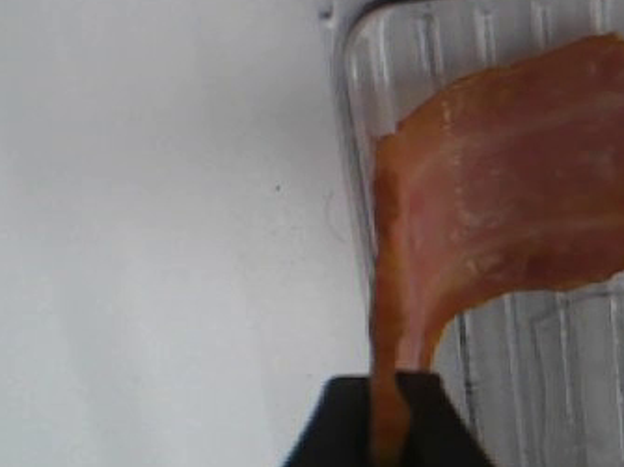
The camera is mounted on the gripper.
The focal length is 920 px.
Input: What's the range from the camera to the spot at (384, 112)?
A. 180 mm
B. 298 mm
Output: A.
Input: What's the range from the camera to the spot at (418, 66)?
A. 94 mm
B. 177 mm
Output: B.
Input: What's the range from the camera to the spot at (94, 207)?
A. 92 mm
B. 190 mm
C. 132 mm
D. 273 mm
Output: B.
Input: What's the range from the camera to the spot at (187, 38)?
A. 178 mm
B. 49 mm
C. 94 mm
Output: A.
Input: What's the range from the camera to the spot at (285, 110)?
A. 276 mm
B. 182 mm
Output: B.
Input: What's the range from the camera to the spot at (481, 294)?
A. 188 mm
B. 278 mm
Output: A.
